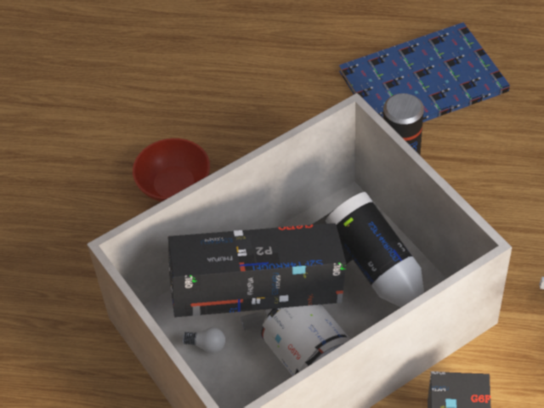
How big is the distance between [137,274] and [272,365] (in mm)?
205

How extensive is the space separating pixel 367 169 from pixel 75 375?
1.542 ft

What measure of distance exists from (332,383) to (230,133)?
0.508m

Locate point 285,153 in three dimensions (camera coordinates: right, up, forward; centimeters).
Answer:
(1.7, 6.4, 154.9)

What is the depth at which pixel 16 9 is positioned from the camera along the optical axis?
194.1 cm

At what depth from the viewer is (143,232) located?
1483mm

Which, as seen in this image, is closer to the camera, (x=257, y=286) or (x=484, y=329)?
(x=257, y=286)

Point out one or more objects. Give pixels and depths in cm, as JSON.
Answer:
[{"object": "bottle", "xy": [377, 250], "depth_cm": 148.8}, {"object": "bulb", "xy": [206, 339], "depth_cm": 152.3}]

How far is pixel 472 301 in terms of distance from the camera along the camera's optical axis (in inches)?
57.33

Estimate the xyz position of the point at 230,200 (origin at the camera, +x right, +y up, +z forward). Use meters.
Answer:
(-0.052, 0.005, 1.548)

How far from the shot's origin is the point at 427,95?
1771mm

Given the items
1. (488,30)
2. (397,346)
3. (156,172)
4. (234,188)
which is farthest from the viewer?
(488,30)

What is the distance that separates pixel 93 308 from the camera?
159.7cm

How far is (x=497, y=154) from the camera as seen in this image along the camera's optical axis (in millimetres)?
1717

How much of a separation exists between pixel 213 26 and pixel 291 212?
39.4 centimetres

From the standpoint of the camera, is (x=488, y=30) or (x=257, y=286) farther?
(x=488, y=30)

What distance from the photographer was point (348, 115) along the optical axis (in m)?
1.575

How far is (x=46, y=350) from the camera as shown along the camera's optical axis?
1562mm
